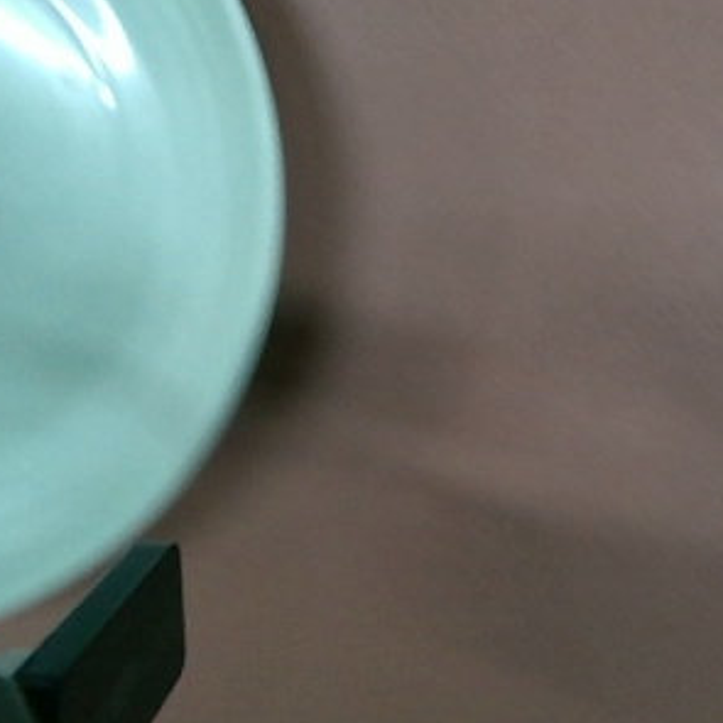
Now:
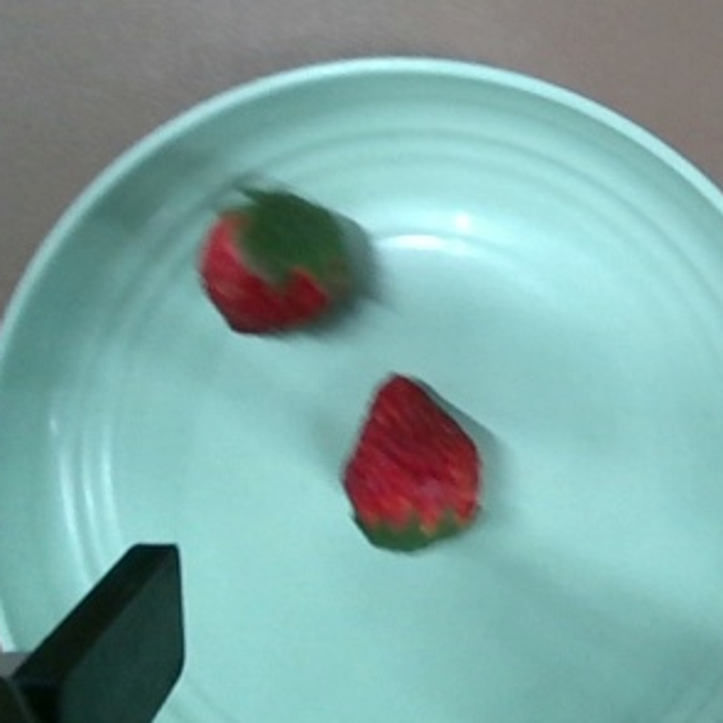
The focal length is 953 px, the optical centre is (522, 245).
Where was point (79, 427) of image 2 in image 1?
out of view
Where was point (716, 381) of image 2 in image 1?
[138, 7]
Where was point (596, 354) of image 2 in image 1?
[20, 7]
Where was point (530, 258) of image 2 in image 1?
out of view
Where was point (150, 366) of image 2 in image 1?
out of view
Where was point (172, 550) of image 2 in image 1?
on the gripper
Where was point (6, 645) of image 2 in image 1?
out of view
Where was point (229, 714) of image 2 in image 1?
out of view
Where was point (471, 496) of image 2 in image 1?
out of view
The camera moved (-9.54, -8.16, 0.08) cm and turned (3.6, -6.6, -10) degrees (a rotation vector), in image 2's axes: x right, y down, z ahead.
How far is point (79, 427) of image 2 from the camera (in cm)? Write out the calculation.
In image 1: out of view, so can't triangulate
Estimated depth ≈ 22.7 cm
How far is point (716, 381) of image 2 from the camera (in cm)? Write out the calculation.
In image 1: (138, 7)
Lens distortion: small
Corrected for the turn = (138, 7) rotated by (-3.6, 6.6, 10) degrees = (304, 26)
Disparity in x = 304 − 716 = -412 px
Pixels from centre = 304 − 522 = -218 px
Depth = (focal length × move right − pixels from centre × move ahead) / disparity = (953 × (-9.54) − (-218) × 0.08) / (-412) = (-9091.62 − (-17.44)) / (-412) = -9074.18 / (-412) = 22.0 cm
